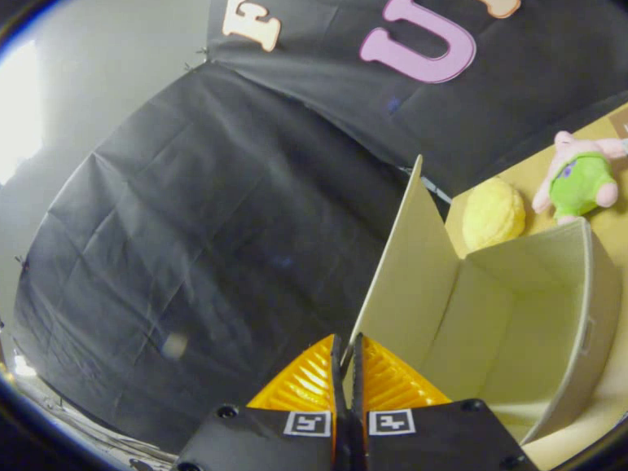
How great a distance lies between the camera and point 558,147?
0.36 meters

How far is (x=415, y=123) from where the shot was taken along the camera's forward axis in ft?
2.55

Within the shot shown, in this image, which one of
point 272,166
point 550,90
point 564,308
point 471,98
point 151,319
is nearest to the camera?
point 564,308

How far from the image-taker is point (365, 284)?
801 mm

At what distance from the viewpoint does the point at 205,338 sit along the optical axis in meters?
0.68

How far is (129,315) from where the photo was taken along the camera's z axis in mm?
658

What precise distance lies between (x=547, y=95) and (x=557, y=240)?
562mm

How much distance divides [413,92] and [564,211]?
0.61m

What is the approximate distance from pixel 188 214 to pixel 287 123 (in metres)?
0.54

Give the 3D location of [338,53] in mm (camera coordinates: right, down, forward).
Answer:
(55, -687, 684)

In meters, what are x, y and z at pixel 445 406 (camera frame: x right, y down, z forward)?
(0.039, 0.063, 0.060)

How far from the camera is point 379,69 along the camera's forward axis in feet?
2.19

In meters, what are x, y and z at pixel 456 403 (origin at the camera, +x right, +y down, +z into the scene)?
(0.043, 0.062, 0.060)

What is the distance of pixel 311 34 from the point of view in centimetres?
65.5

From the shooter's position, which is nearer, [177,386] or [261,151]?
[177,386]

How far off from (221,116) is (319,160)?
0.46 metres

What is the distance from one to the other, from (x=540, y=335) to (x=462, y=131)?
28.07 inches

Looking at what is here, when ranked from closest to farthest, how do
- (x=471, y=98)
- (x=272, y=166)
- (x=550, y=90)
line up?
(x=550, y=90), (x=471, y=98), (x=272, y=166)

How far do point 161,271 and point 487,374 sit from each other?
2.825 ft

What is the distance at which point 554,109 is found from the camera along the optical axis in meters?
0.41

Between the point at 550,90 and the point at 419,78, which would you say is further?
the point at 419,78

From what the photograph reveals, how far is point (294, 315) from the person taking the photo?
2.424ft

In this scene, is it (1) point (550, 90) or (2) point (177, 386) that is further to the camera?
(2) point (177, 386)
